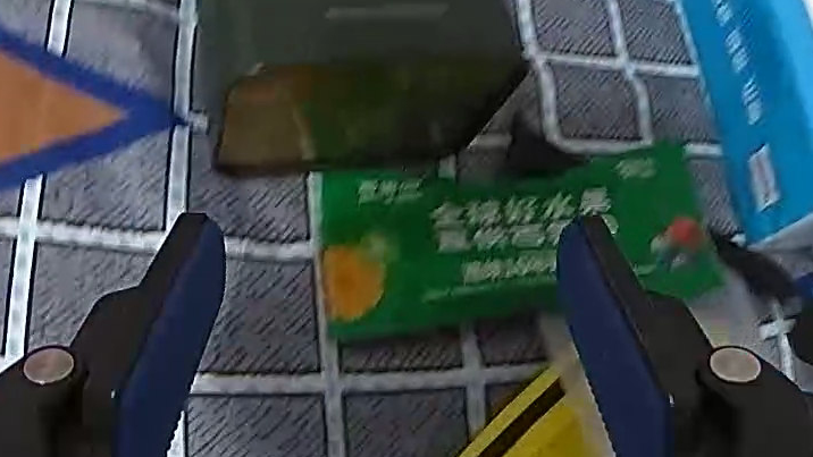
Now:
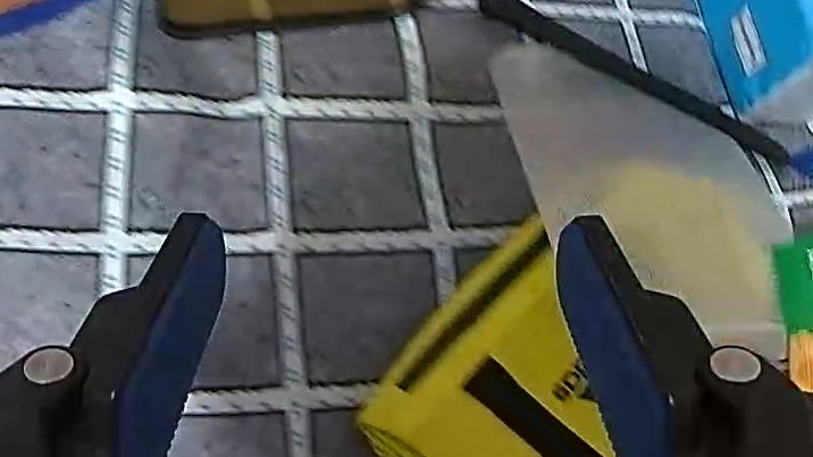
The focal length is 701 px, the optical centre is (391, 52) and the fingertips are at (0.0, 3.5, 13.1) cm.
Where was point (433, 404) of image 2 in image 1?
out of view
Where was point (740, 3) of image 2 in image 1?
[760, 142]
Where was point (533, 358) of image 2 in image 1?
out of view
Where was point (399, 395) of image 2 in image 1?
out of view
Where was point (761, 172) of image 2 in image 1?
[765, 300]
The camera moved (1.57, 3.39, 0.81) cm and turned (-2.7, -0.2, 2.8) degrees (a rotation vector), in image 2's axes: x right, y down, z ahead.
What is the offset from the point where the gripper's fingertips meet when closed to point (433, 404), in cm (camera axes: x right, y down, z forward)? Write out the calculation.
Match in image 1: out of view, so can't triangulate
Depth by eye ~ 14.3 cm
Right of the camera ~ 0.9 cm
Down from the camera ~ 7.9 cm
Offset = (right, down, depth) - fingertips = (0.9, 7.9, 14.3) - (0.0, 3.5, 13.1) = (0.9, 4.4, 1.2) cm
Would the fingertips close on that exact spot? no
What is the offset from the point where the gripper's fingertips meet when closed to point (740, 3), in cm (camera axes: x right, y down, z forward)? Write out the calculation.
Match in image 1: (760, 142)
Lens distortion: too large to triangulate
Depth by eye ~ 23.5 cm
Right of the camera ~ 12.9 cm
Down from the camera ~ -1.8 cm
Offset = (right, down, depth) - fingertips = (12.9, -1.8, 23.5) - (0.0, 3.5, 13.1) = (12.9, -5.3, 10.4) cm
Would the fingertips close on that exact spot? no
